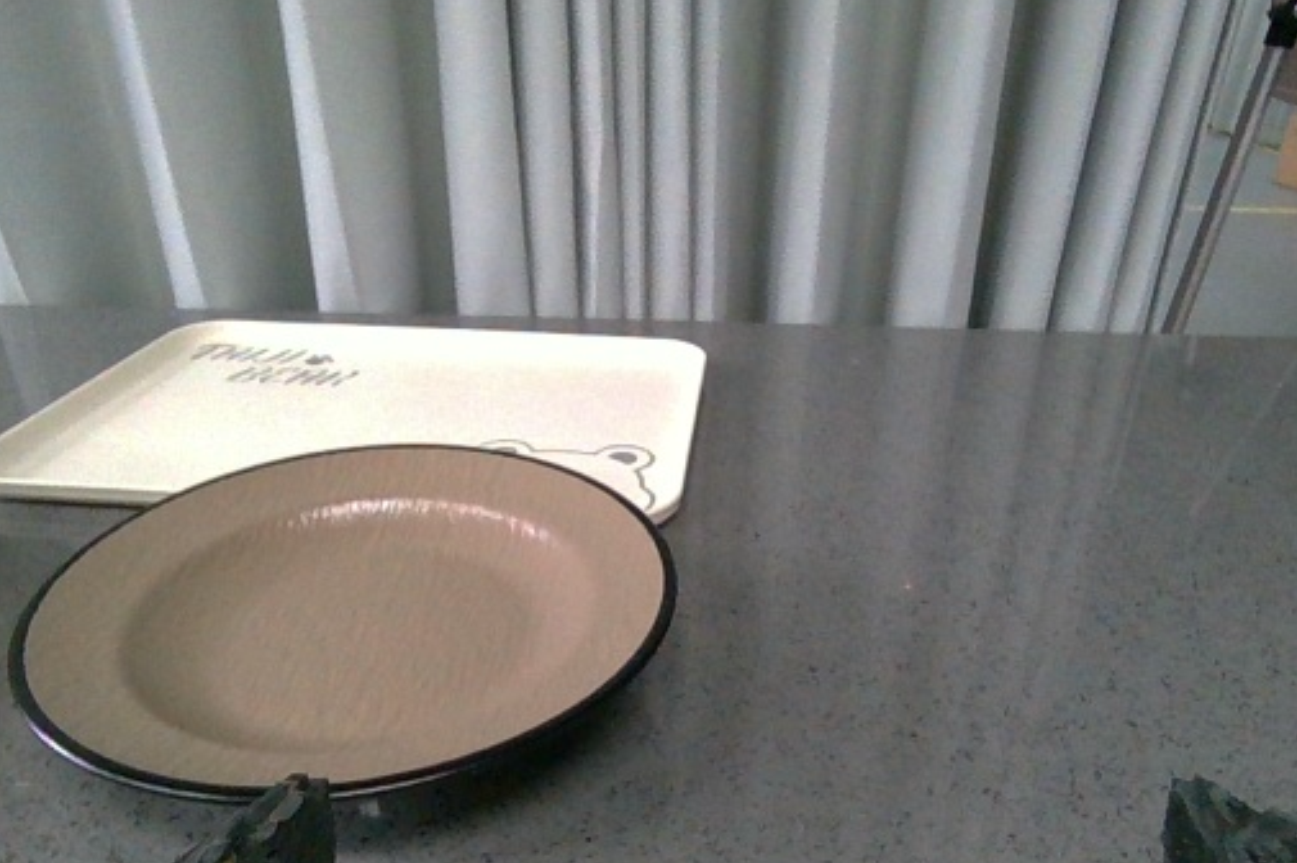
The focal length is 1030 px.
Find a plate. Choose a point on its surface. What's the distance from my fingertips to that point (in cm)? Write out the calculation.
Where the fingertips would meet: at (725, 807), depth ≈ 10.0 cm
Plate: at (373, 617), depth ≈ 39.8 cm
Forward = object depth − fingertip depth = 39.8 − 10.0 = 29.8 cm
Right of the fingertips ≈ -11.4 cm
Down from the fingertips ≈ -0.7 cm
Total distance = √(forward² + right² + down²) = √(29.8² + (-11.4)² + (-0.7)²) = 31.9 cm
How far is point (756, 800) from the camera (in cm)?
33.6
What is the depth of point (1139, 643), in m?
0.416
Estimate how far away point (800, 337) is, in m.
0.758
